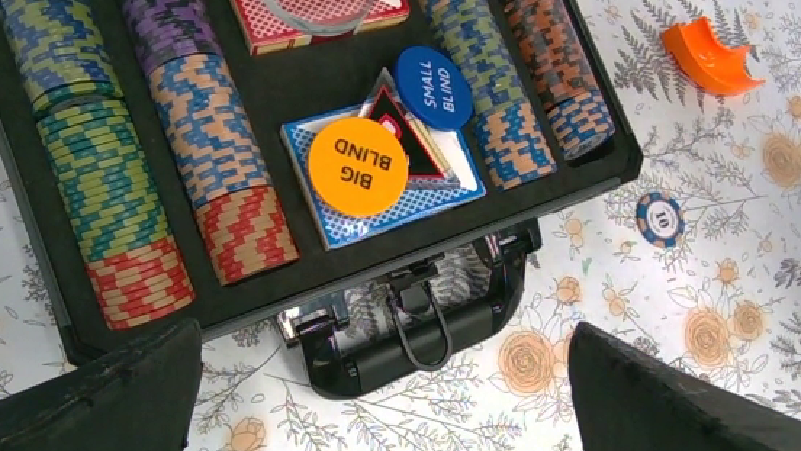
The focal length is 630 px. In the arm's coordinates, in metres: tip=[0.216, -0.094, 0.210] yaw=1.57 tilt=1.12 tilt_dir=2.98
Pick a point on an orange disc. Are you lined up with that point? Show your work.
Orange disc: pixel (357, 158)
Where the gripper would land, going straight down: (265, 368)
Offset right in the picture ≈ 0.028 m
Offset up in the picture ≈ 0.095 m
Picture right, in the arm's axes = (cos(yaw), sin(yaw)) = (cos(1.57), sin(1.57)) = (0.001, 1.000)
Picture up, in the arm's axes = (-sin(yaw), cos(yaw)) = (-1.000, 0.001)
Move = offset right · picture right + offset up · picture up = 0.028 · (0.001, 1.000) + 0.095 · (-1.000, 0.001) = (-0.095, 0.028) m
Goal = tip + move = (0.216, -0.094) + (-0.095, 0.028) = (0.121, -0.066) m
Distance to move = √((-0.095)² + 0.028²) = 0.099 m
Lined up (within 0.02 m)? 0.099 ≥ 0.02, so no
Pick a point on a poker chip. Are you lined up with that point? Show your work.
Poker chip: pixel (660, 219)
Where the gripper would land, going straight down: (265, 368)
Offset right in the picture ≈ 0.272 m
Offset up in the picture ≈ 0.109 m
Picture right, in the arm's axes = (cos(yaw), sin(yaw)) = (cos(1.57), sin(1.57)) = (0.001, 1.000)
Picture up, in the arm's axes = (-sin(yaw), cos(yaw)) = (-1.000, 0.001)
Move = offset right · picture right + offset up · picture up = 0.272 · (0.001, 1.000) + 0.109 · (-1.000, 0.001) = (-0.109, 0.272) m
Goal = tip + move = (0.216, -0.094) + (-0.109, 0.272) = (0.107, 0.178) m
Distance to move = √((-0.109)² + 0.272²) = 0.293 m
Lined up (within 0.02 m)? 0.293 ≥ 0.02, so no
